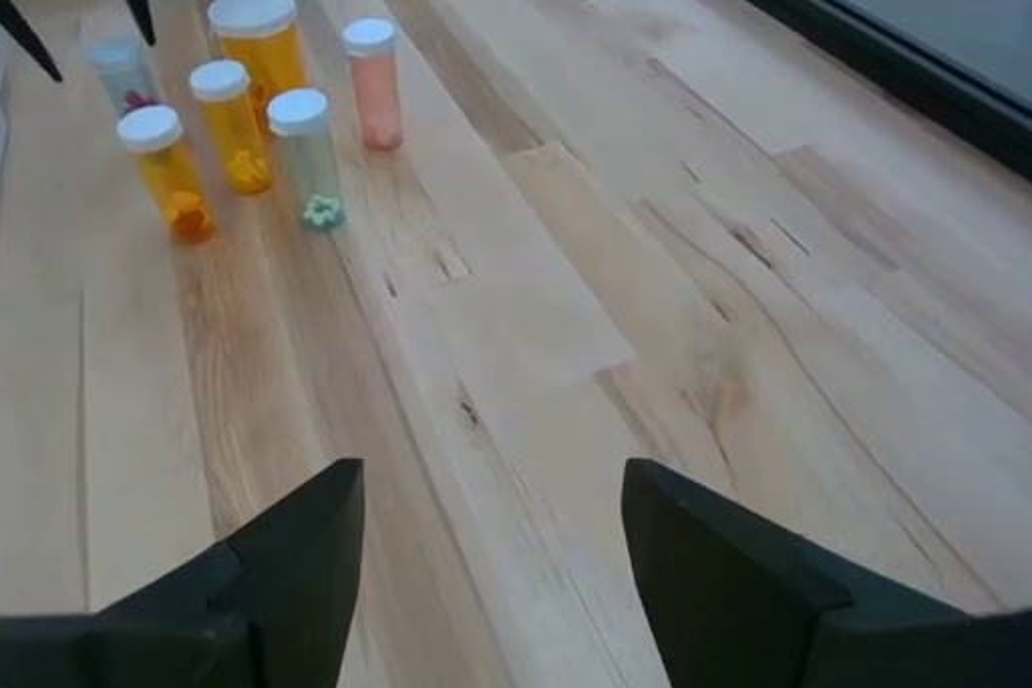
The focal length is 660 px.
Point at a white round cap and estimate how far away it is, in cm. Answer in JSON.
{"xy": [298, 109], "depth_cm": 28.3}
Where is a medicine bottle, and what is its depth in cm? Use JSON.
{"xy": [149, 129], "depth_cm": 28.2}
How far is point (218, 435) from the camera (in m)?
0.26
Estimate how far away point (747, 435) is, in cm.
24.3
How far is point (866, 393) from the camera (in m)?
0.25
